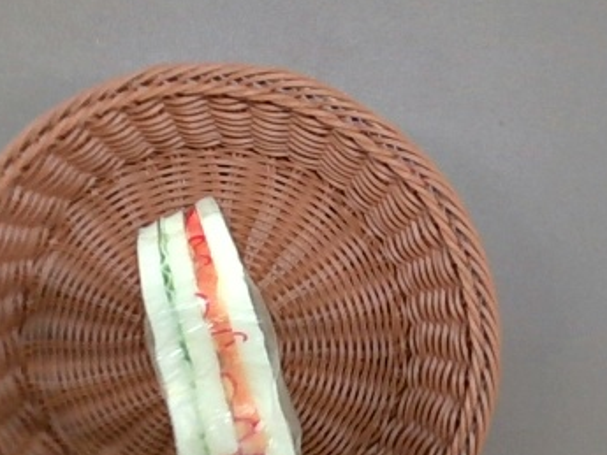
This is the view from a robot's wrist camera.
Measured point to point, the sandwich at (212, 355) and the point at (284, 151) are 12.9 cm apart.
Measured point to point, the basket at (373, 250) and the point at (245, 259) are 7.2 cm apart.
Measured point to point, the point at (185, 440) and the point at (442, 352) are 15.4 cm apart.
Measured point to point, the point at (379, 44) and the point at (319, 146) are 7.7 cm apart.
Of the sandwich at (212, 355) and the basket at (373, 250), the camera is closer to the sandwich.
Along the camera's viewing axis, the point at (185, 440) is 27.7 cm out.
